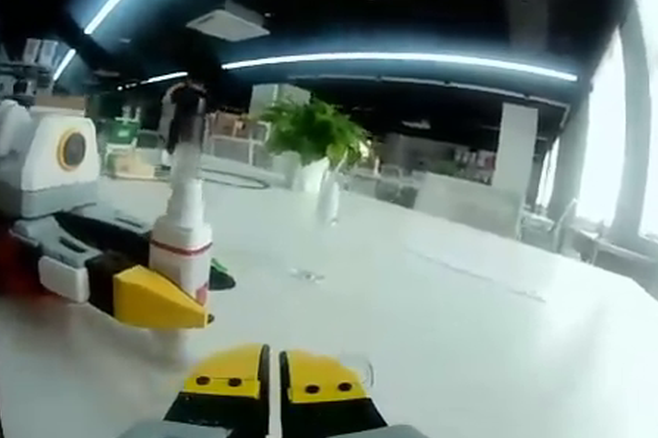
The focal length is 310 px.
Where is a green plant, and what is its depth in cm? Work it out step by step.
Pixel: (312, 130)
Edge pixels: (271, 128), (367, 137)
Span in the image = √((367 − 271)² + (137 − 128)²) = 96 px
Actual span ≈ 31.5 cm
Distance from the camera = focal length × actual span / span in the image = 310 × 31.5 / 96 = 101.7 cm
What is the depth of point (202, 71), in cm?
500.7
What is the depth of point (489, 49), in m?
2.842
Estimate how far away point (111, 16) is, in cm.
359.0
